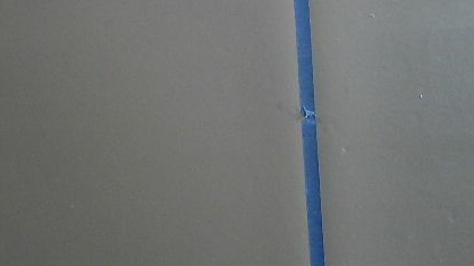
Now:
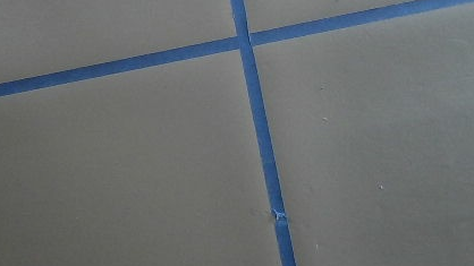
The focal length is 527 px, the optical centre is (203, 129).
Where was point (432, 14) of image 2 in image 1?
out of view
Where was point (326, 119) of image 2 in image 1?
[372, 16]
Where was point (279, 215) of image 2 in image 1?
[308, 114]
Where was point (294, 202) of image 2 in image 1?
[326, 101]
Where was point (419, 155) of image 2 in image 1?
[466, 67]
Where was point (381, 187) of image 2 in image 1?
[421, 96]
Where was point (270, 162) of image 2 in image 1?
[306, 56]
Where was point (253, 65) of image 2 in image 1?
out of view
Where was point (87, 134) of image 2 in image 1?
[111, 3]
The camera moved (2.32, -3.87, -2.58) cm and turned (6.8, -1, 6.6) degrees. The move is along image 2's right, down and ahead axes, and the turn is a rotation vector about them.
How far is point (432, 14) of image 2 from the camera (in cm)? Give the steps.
Match in image 1: out of view, so can't triangulate
Estimated depth ≈ 38.1 cm
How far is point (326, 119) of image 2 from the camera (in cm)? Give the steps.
Match in image 1: (372, 16)
Lens distortion: small
Corrected for the turn = (372, 16) rotated by (-6.8, 1, -6.6) degrees = (368, 61)
Parallax in y = 61 - 119 = -58 px
Pixels from centre = 61 - 129 = -68 px
Depth = (focal length * move down - pixels from centre * move ahead) / parallax = (527 * (-3.87) - (-68) * (-2.58)) / (-58) = (-2039.49 - 175.44) / (-58) = -2214.93 / (-58) = 38.2 cm
